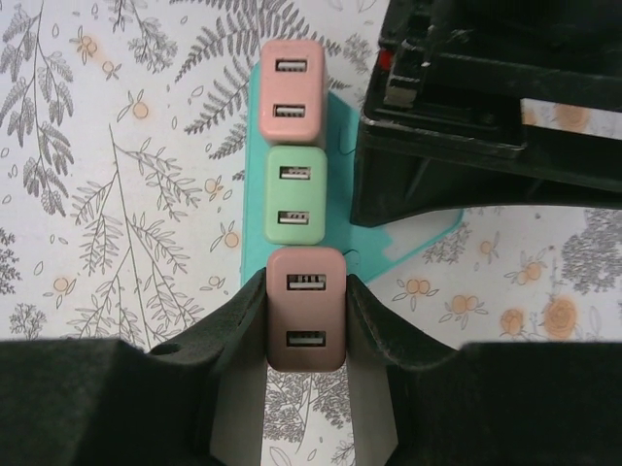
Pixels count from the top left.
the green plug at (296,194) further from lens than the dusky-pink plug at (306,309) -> Yes
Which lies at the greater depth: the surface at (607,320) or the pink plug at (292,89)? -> The surface at (607,320)
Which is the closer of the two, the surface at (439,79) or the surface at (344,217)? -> The surface at (439,79)
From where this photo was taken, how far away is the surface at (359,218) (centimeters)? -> 18.8 cm
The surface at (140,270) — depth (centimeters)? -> 21.9 cm
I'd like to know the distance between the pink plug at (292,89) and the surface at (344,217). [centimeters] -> 7.5 cm
